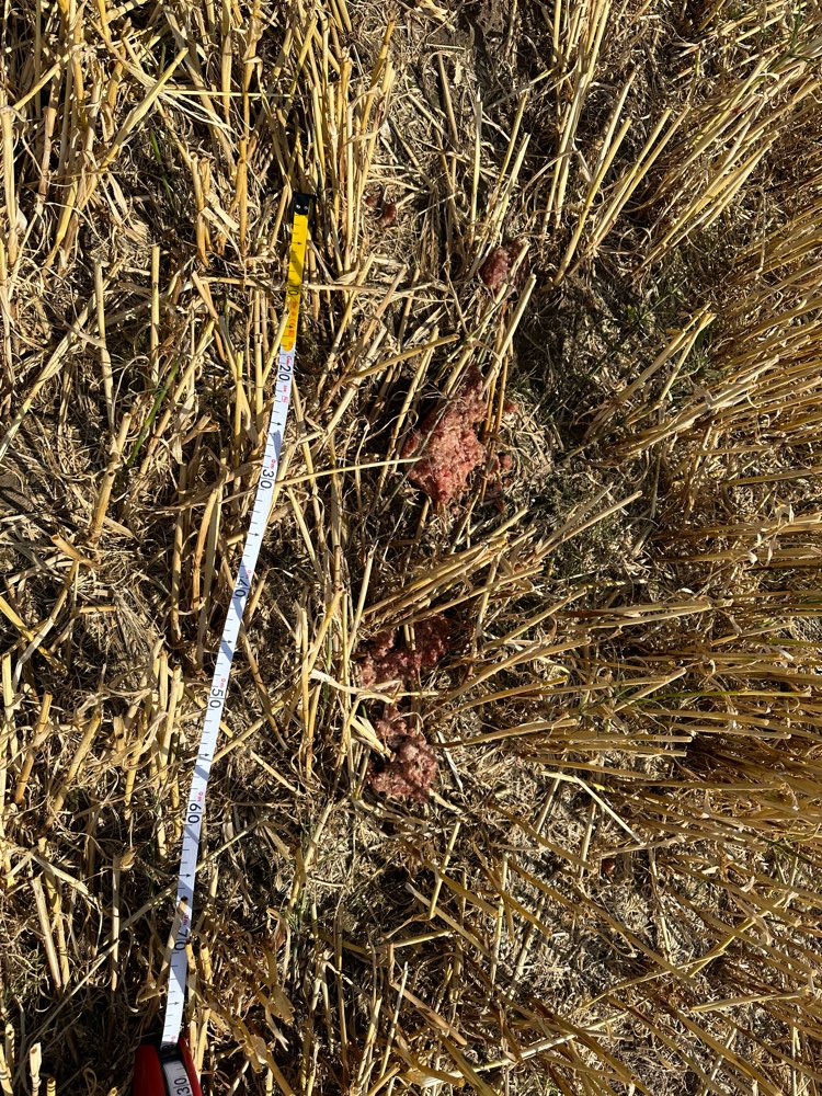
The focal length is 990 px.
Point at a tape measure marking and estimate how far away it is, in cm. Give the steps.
Pixel: (235, 628)
Opposite edges: (162, 1042), (307, 201)
Apparent size = √((307 - 162)² + (1042 - 201)²) = 853 px
Actual size ≈ 80.3 cm
Depth = focal length · actual size / apparent size = 990 · 80.3 / 853 = 93.2 cm
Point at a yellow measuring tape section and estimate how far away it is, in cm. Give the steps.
Pixel: (296, 270)
Opposite edges: (288, 350), (303, 195)
Apparent size = √((303 - 288)² + (350 - 195)²) = 156 px
Actual size ≈ 14.8 cm
Depth = focal length · actual size / apparent size = 990 · 14.8 / 156 = 93.9 cm
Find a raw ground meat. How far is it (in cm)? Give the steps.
Pixel: (395, 726)
Opposite edges: (399, 794), (414, 625)
Apparent size = √((414 - 399)² + (794 - 625)²) = 170 px
Actual size ≈ 17.0 cm
Depth = focal length · actual size / apparent size = 990 · 17.0 / 170 = 99.0 cm
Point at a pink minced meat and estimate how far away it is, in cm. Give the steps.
Pixel: (449, 444)
Opposite edges: (429, 497), (477, 373)
Apparent size = √((477 - 429)² + (497 - 373)²) = 133 px
Actual size ≈ 13.3 cm
Depth = focal length · actual size / apparent size = 990 · 13.3 / 133 = 99.0 cm
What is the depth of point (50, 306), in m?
0.912
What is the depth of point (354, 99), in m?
0.940
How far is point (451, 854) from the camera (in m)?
0.999
